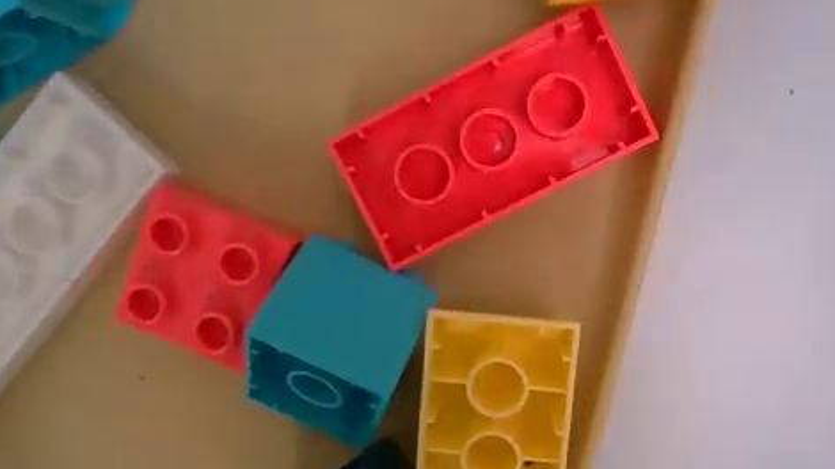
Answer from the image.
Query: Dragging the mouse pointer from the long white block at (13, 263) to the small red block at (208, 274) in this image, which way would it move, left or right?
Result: Right
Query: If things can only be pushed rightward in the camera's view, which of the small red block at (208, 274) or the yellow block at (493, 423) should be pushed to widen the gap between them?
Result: The yellow block
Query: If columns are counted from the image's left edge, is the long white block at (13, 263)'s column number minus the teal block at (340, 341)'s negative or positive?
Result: Negative
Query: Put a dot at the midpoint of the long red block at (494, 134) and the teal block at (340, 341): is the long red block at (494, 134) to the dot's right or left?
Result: Right
